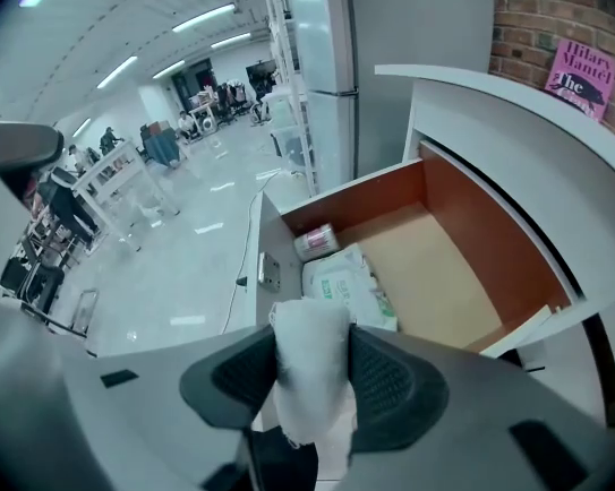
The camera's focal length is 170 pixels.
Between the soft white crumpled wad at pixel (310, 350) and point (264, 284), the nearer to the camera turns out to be the soft white crumpled wad at pixel (310, 350).
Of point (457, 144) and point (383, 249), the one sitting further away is point (383, 249).
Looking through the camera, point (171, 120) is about 300.1 centimeters away.
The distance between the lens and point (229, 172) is 176.0 centimeters.
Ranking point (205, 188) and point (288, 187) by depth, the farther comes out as point (205, 188).
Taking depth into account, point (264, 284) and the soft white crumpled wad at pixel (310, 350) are 10.2 centimeters apart.
